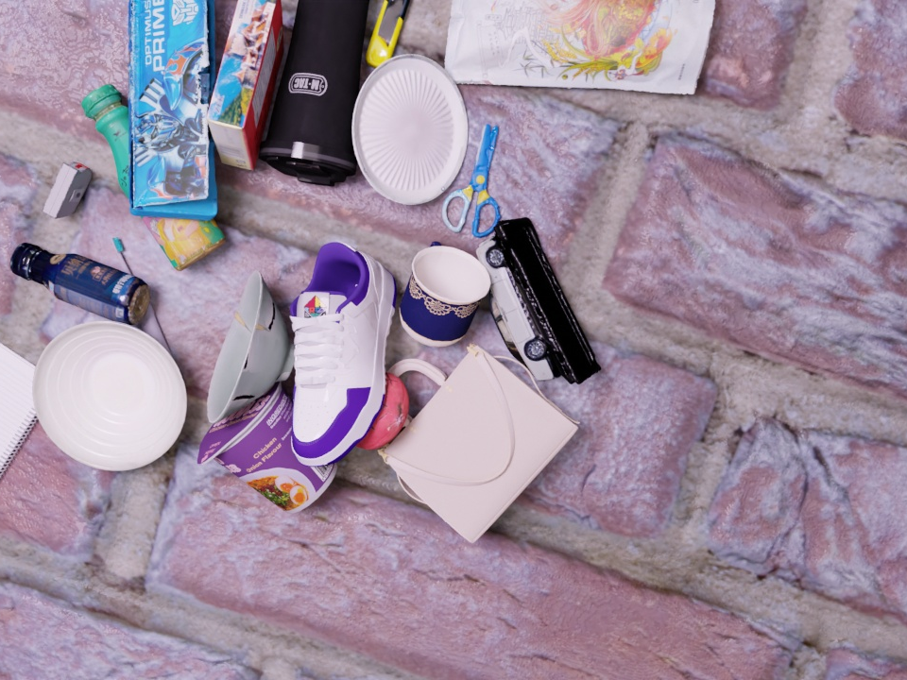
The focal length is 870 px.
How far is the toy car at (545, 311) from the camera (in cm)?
95.1
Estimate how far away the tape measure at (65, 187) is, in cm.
96.3
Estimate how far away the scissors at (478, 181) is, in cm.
97.2
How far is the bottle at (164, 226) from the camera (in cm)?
95.4
